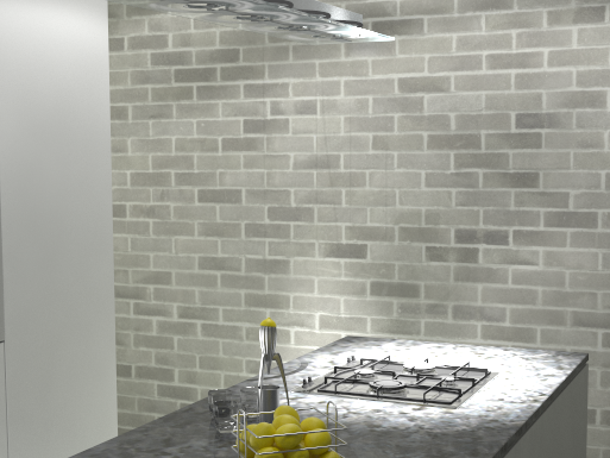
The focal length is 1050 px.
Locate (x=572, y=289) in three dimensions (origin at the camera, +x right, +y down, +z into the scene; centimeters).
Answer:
(118, 27, 470)

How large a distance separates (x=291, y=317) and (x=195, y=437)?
8.72 feet

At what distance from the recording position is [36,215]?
3882 millimetres

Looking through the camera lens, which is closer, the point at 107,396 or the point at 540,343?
the point at 107,396

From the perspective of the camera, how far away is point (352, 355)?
11.4 feet

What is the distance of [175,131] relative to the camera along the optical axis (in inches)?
215

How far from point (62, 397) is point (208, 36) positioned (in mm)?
2127

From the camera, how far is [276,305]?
17.4ft

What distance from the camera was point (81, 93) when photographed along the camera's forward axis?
4.12 m

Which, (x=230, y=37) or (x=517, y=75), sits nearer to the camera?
(x=517, y=75)

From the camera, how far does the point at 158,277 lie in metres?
5.56

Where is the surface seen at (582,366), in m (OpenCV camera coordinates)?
(0.93, 0.47, 3.57)

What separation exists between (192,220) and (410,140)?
125 cm

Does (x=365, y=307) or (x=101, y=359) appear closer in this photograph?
(x=101, y=359)

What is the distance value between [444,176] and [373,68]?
611mm

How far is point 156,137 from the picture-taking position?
5503 mm

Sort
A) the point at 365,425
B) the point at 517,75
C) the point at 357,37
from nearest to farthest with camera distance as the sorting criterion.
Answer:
1. the point at 365,425
2. the point at 357,37
3. the point at 517,75

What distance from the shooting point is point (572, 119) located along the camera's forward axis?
183 inches

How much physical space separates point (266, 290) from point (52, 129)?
5.56 feet

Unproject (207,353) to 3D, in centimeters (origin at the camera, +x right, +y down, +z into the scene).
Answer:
(-51, 65, 547)

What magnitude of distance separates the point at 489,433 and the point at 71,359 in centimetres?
200

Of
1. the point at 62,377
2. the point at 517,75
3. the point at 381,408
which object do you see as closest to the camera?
the point at 381,408

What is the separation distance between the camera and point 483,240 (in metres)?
4.84
